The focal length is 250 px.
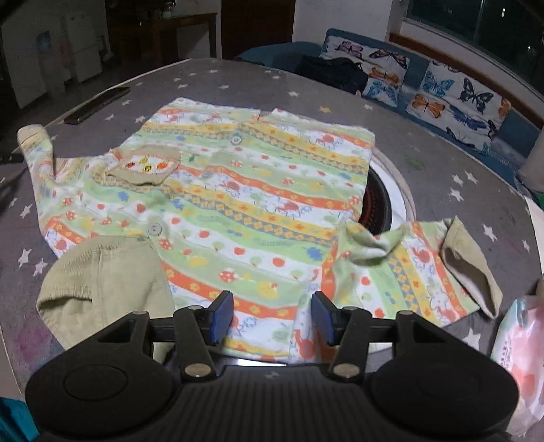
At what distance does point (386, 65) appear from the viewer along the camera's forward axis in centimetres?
123.6

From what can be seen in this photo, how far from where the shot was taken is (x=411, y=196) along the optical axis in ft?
0.864

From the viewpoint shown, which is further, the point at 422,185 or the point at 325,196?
the point at 422,185

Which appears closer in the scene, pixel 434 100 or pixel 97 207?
pixel 97 207

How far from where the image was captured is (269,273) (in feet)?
0.629

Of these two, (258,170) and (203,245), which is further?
(258,170)

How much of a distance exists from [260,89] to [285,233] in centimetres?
35.6

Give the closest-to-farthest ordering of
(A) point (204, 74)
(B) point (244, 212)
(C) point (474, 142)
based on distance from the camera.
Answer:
(B) point (244, 212) < (A) point (204, 74) < (C) point (474, 142)

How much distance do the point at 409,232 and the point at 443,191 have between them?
4.91 inches

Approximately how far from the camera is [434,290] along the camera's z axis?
18.3 centimetres

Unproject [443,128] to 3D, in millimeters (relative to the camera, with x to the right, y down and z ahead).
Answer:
(1023, -641, 1160)

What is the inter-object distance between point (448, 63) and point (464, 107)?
55.4 cm

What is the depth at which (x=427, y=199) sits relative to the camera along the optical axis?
10.40 inches

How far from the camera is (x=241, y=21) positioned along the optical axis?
1830mm

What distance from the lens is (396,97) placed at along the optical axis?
50.55 inches

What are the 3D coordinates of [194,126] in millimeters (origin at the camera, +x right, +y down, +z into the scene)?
(-106, -149, 314)

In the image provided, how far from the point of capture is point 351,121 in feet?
1.206

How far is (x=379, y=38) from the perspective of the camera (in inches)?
51.28

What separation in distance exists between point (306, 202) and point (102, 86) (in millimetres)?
3835

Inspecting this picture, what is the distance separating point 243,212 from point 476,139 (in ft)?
5.303

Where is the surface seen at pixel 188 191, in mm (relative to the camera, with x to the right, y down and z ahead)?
(-83, -44, 238)

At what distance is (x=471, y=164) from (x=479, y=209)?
141 mm

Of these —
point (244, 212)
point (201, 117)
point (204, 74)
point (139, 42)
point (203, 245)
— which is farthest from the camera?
point (139, 42)
